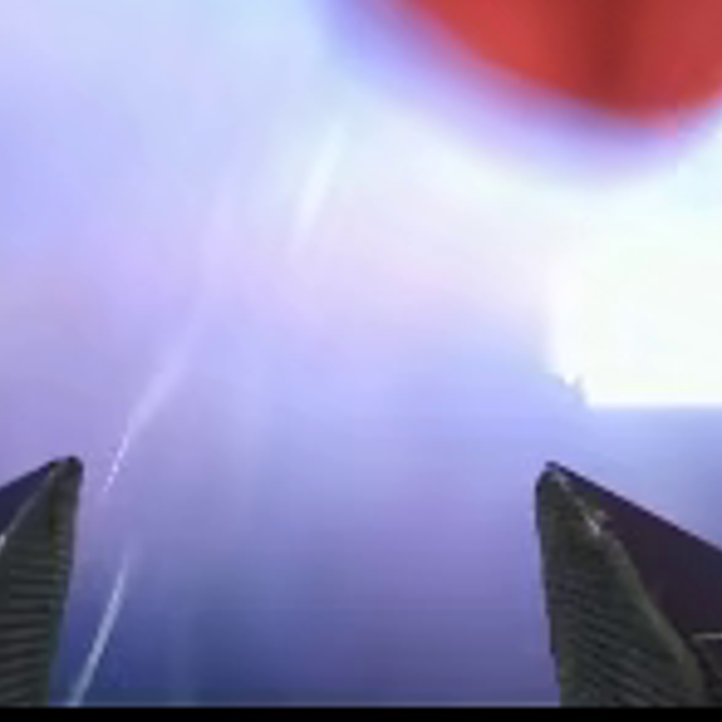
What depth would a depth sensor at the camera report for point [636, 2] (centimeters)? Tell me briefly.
It's 27.2 cm away.
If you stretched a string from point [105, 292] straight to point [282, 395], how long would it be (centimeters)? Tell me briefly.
I'd say 5.3 cm.
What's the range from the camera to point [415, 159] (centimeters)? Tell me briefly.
Estimated at 28.3 cm.
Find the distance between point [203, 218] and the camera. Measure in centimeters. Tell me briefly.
It's 28.4 cm away.
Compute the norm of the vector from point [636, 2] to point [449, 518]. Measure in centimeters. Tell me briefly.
That's roughly 14.0 cm.
